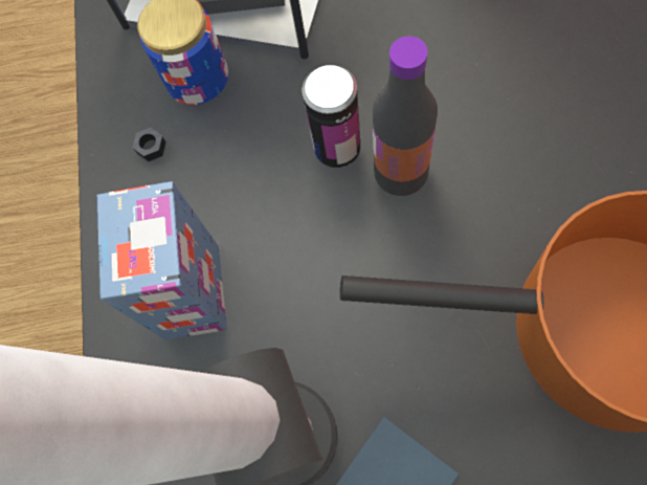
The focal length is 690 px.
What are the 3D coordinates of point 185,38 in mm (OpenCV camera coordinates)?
(-144, -213, 704)

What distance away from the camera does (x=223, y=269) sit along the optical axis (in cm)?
74.5

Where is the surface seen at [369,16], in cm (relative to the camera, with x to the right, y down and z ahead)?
(5.6, -27.7, 83.3)

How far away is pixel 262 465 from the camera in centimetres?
45.7

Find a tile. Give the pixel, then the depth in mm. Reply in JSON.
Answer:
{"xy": [395, 480], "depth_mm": 660}

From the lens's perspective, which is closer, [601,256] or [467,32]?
[601,256]

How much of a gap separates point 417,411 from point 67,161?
1.10 metres

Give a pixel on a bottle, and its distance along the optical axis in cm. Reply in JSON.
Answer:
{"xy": [404, 120], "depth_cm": 60.8}

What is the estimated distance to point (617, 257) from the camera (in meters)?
0.71

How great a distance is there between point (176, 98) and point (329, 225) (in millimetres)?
243

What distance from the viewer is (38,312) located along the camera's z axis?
1385 mm

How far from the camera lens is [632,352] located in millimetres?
681

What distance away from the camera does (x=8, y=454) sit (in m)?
0.22

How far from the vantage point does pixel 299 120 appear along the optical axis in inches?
31.30

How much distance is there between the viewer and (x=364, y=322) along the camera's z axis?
2.345 feet

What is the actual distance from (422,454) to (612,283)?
0.26 m

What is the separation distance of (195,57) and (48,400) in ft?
1.79
